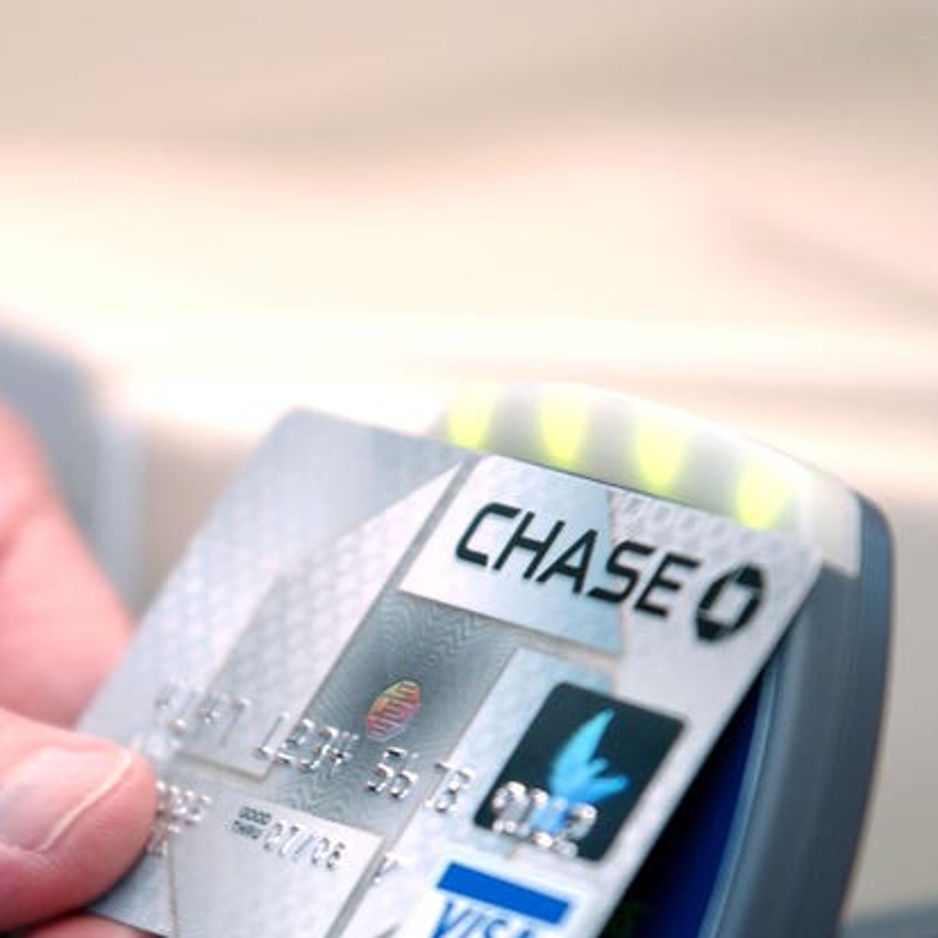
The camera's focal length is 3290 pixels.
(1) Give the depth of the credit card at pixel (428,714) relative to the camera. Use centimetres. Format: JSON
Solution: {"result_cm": 31.0}
